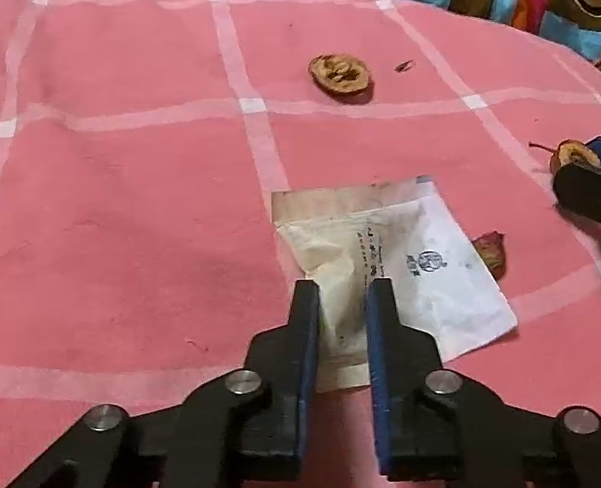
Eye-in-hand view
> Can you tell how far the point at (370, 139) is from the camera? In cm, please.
17.6
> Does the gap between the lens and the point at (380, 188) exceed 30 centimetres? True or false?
false
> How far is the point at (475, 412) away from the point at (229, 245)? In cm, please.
8.9
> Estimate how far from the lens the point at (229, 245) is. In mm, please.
138
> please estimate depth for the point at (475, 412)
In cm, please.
7.1
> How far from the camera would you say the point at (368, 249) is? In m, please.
0.138
